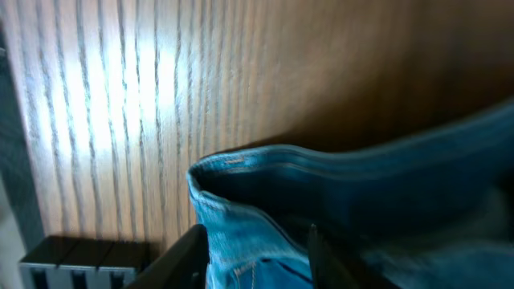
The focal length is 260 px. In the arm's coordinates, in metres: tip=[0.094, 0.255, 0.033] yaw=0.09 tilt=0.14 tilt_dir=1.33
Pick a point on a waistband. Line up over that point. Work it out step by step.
Waistband: at (265, 173)
Where the gripper would land: (254, 190)
Error right in the picture: about 0.006 m
Error up in the picture: about 0.009 m
Picture right, in the arm's axes = (cos(yaw), sin(yaw)) = (cos(0.09), sin(0.09)) = (0.996, 0.090)
Picture up, in the arm's axes = (-sin(yaw), cos(yaw)) = (-0.090, 0.996)
Move = error right * picture right + error up * picture up = 0.006 * (0.996, 0.090) + 0.009 * (-0.090, 0.996) = (0.005, 0.010) m
New position = tip + move = (0.094, 0.255) + (0.005, 0.010) = (0.099, 0.265) m
Distance to move = sqrt(0.005^2 + 0.010^2) = 0.011 m
Lined up already (within 0.02 m)? 0.011 < 0.02, so yes
